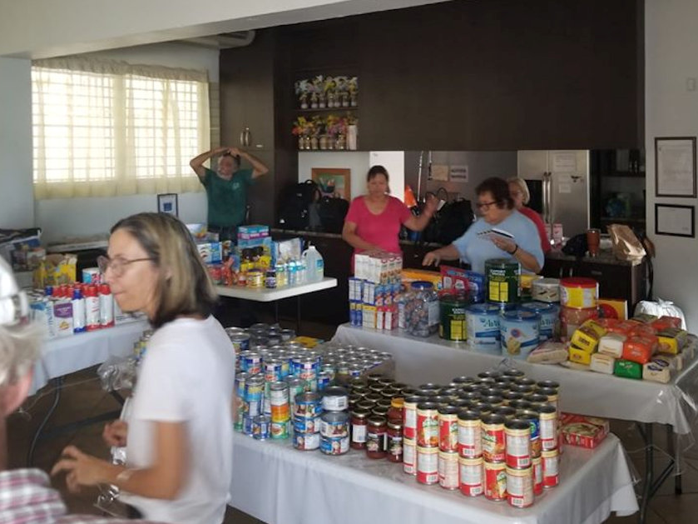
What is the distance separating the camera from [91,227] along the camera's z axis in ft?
25.3

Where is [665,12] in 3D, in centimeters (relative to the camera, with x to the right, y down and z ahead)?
(248, -195, 609)

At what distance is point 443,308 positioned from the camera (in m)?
3.84

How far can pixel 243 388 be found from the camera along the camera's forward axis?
2806mm

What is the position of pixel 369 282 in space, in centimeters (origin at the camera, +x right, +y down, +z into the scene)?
(11, 11, 405)

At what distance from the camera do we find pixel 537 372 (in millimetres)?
3422

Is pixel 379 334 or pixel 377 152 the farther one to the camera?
pixel 377 152

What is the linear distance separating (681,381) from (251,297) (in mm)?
2723

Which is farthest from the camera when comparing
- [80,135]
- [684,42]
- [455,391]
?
[80,135]

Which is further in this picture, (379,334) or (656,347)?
(379,334)

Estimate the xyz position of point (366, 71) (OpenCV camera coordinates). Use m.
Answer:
(0.17, -1.88, 7.68)

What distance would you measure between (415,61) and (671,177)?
2.54 meters

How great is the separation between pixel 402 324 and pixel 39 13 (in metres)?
3.64

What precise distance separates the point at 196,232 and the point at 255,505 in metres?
3.21

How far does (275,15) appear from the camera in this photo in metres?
4.13

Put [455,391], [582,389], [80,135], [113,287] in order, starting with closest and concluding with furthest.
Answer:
[113,287] < [455,391] < [582,389] < [80,135]

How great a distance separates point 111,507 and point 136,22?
3.10 m

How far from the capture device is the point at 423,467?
7.68 ft

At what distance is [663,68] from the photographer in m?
6.14

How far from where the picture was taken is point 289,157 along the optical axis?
27.9 ft

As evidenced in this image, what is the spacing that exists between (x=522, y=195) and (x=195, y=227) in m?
2.57

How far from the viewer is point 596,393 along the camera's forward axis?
10.7 feet
